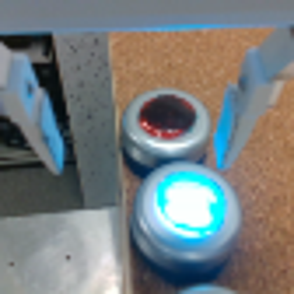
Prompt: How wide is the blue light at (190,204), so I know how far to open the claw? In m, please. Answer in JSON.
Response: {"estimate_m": 0.038}

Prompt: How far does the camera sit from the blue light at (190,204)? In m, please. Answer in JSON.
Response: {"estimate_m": 0.218}

